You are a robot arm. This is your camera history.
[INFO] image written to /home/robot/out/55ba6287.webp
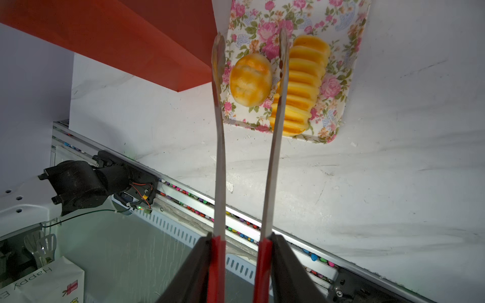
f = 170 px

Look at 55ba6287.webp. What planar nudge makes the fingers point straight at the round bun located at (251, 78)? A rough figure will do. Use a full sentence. You point straight at the round bun located at (251, 78) after moving 16 mm to the right and 60 mm up.
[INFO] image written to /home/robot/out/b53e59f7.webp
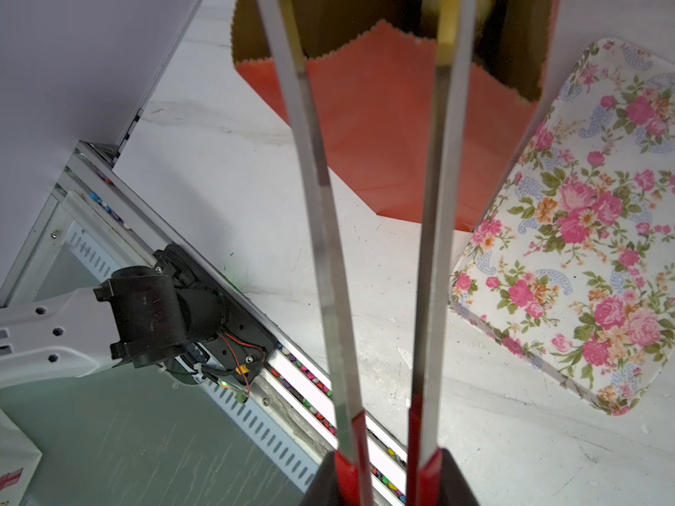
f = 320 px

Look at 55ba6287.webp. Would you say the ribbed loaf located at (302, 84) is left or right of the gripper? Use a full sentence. Relative to my fingers, the ribbed loaf located at (302, 84) is on my right.
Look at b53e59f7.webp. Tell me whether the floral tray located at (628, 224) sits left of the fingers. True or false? False
